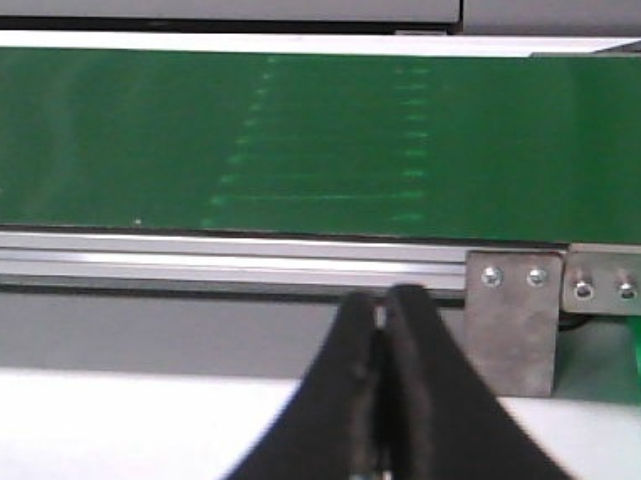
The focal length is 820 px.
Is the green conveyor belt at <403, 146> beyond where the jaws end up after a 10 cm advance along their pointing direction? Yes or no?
yes
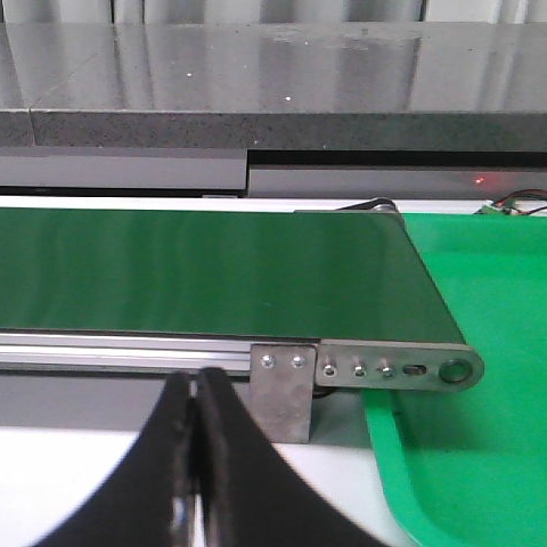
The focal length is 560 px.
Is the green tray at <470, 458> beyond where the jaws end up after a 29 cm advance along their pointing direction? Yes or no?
no
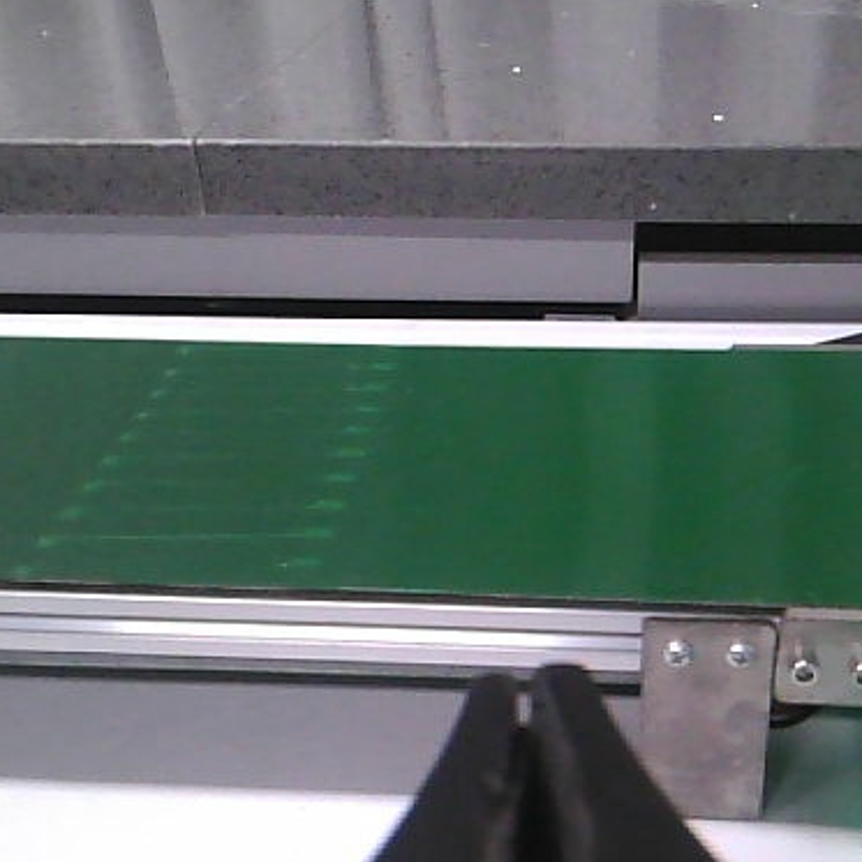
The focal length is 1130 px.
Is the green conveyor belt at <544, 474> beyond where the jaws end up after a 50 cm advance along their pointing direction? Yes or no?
no
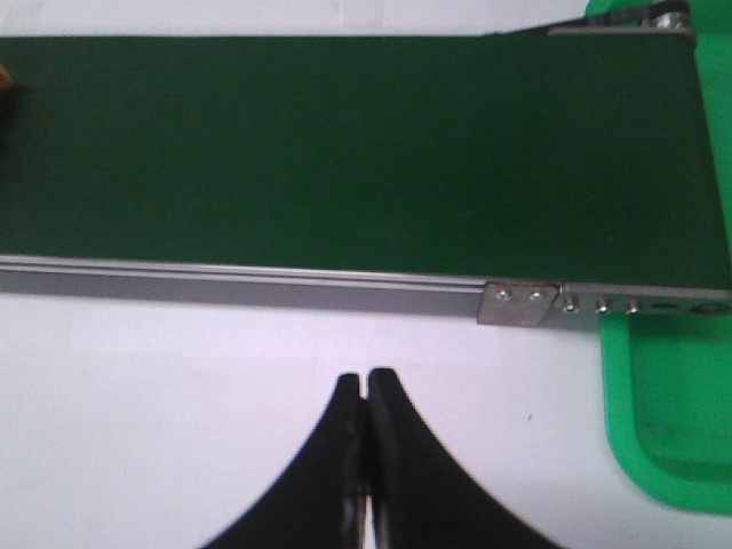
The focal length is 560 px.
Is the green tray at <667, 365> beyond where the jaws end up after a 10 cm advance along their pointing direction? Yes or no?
yes
